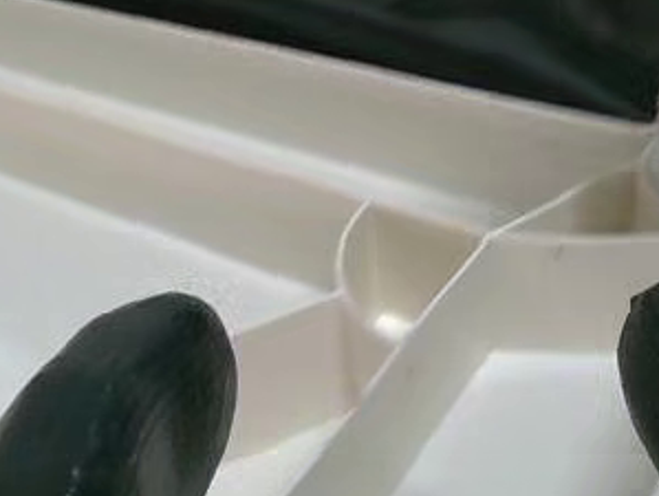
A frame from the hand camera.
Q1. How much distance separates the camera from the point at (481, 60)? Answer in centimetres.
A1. ~30.3 cm

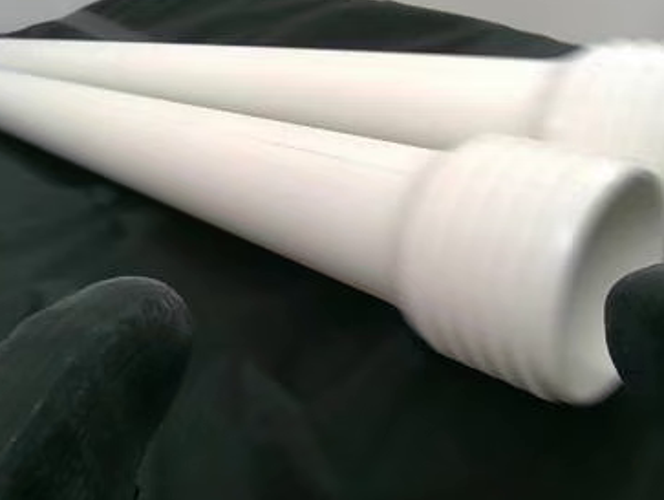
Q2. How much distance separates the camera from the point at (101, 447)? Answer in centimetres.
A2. ~7.2 cm

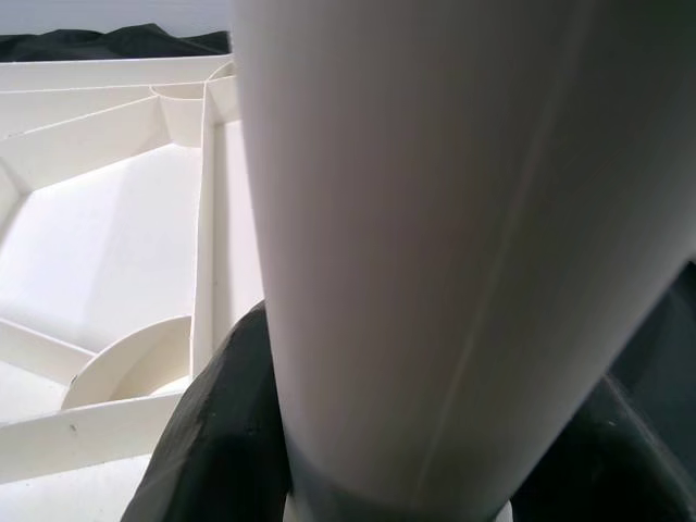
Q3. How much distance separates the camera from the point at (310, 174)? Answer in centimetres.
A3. ~4.6 cm

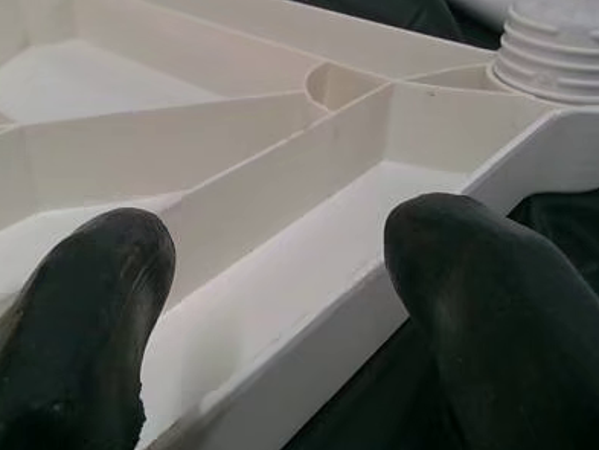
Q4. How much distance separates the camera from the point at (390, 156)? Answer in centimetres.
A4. ~25.9 cm

